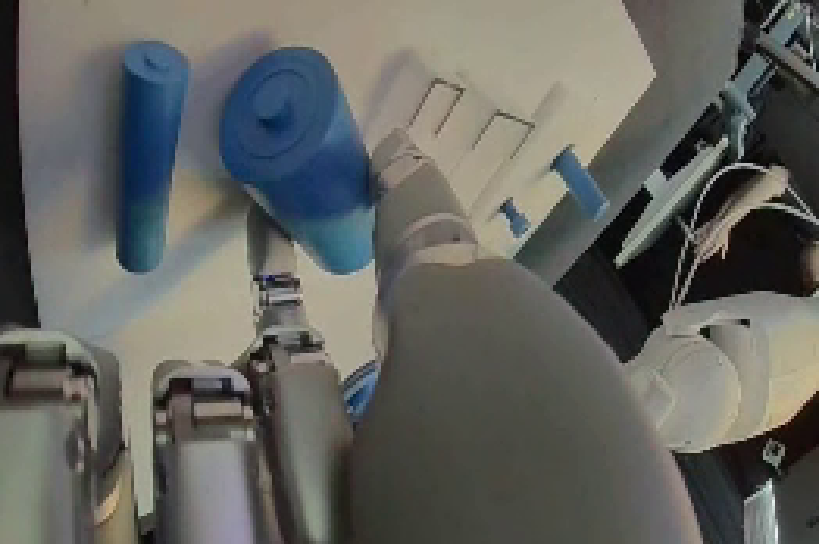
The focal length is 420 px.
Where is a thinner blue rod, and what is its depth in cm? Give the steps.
Pixel: (148, 151)
Edges: (144, 270), (157, 43)
Apparent size = sqrt((157 - 144)^2 + (270 - 43)^2) = 227 px
Physical size ≈ 4.9 cm
Depth = focal length * physical size / apparent size = 420 * 4.9 / 227 = 9.1 cm
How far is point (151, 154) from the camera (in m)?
0.084
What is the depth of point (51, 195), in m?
0.088
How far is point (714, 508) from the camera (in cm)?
190.7
